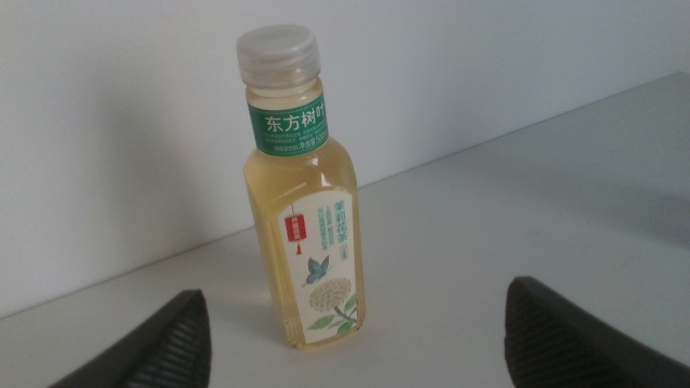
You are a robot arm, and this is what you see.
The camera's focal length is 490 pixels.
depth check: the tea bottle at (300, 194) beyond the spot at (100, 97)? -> No
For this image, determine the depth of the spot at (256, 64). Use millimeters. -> 219 millimeters
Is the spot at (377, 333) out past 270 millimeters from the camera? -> Yes
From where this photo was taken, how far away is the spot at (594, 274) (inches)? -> 14.4 inches
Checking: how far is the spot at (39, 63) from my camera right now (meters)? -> 0.303 meters
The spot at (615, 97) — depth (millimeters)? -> 586 millimeters
